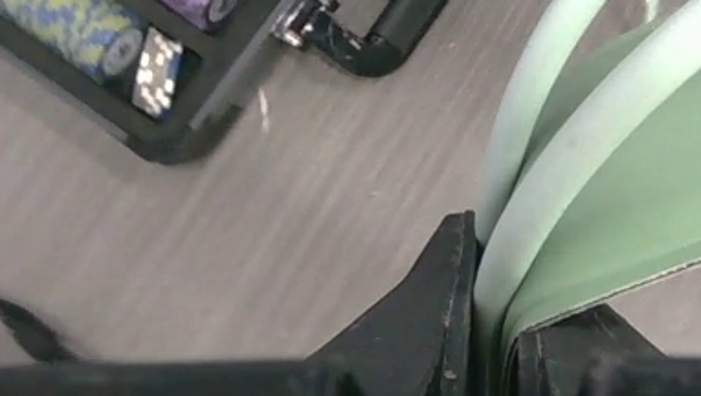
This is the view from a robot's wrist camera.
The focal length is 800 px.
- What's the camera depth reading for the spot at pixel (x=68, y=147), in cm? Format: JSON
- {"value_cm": 48.5}
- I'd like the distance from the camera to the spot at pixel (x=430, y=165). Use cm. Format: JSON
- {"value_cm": 45.5}
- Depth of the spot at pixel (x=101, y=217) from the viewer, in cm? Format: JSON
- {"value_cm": 48.0}
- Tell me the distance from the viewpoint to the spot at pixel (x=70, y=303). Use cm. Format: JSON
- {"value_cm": 48.0}
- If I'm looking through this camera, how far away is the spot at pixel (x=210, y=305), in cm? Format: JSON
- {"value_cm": 46.8}
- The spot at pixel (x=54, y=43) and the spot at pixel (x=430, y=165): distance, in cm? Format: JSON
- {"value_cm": 20.2}
